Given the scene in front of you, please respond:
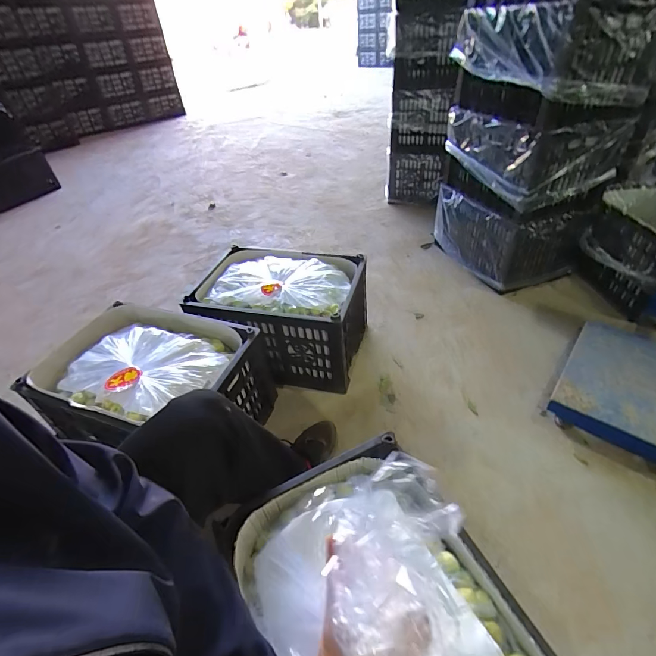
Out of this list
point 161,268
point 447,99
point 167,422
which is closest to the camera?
point 167,422

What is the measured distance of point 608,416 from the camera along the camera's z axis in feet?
2.897

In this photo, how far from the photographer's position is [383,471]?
29.2 cm

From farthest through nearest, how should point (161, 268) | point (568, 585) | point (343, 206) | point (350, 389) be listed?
point (343, 206)
point (161, 268)
point (350, 389)
point (568, 585)

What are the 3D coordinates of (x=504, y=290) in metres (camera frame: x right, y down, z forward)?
(0.681, -0.146, 1.407)

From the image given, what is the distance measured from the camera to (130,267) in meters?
1.854

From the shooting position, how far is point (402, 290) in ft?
4.938

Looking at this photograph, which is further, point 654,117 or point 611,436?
point 654,117

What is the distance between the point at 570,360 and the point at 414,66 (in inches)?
54.44

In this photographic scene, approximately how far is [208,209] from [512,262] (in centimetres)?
189.8

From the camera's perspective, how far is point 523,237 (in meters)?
1.255

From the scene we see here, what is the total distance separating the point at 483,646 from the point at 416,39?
196.5 centimetres

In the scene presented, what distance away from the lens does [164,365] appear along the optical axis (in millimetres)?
873

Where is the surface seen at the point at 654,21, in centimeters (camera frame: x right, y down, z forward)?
(83.5, -78.3, 93.2)

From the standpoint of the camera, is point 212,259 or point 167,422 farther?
point 212,259

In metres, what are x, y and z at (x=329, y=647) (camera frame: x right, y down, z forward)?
(0.001, 0.228, 0.260)

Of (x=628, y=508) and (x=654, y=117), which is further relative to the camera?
(x=654, y=117)

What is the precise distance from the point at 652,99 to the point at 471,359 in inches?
43.17

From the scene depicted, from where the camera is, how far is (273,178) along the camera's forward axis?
267.6 centimetres

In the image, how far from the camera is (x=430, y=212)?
1.959m

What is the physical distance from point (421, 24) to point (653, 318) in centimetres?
140.6

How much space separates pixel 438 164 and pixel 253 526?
6.119ft

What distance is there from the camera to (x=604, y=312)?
4.457 feet
